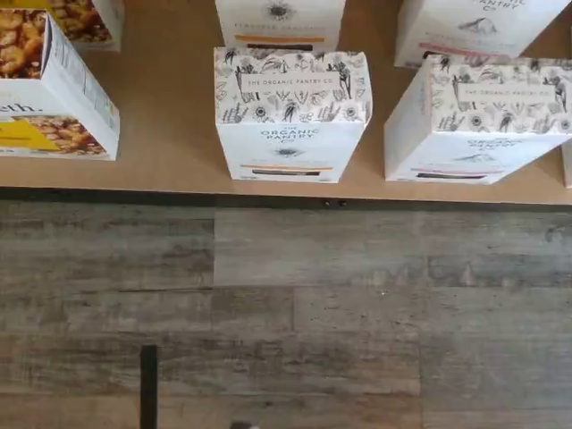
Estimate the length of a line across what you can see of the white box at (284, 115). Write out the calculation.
Actual span: about 12.1 cm
Edges: (215, 113), (369, 118)
Span in the image = sqrt((369 - 215)^2 + (118 - 113)^2) = 154 px
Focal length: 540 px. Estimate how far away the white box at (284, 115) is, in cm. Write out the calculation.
Depth = focal length * actual span / span in the image = 540 * 12.1 / 154 = 42.4 cm
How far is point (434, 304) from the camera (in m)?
0.656
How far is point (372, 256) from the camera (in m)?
0.664
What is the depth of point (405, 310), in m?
0.653
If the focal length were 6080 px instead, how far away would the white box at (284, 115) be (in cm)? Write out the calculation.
Depth = focal length * actual span / span in the image = 6080 * 12.1 / 154 = 477.7 cm
